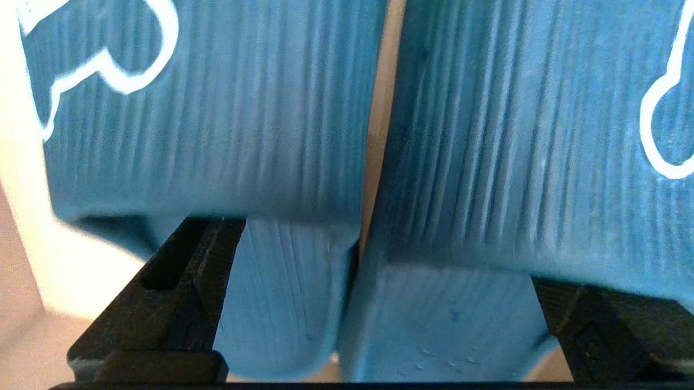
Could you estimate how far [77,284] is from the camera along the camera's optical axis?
20.0cm

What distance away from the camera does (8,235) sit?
0.578ft

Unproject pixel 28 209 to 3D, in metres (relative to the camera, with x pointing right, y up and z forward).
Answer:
(-0.162, -0.007, 0.174)

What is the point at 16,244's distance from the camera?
0.593ft

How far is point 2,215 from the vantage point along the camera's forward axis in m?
0.169

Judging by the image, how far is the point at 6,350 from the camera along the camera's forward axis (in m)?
0.210

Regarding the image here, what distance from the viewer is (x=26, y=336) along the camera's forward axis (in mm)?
210

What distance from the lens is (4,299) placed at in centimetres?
19.7

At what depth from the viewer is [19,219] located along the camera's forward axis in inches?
6.87

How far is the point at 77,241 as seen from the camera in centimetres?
18.7
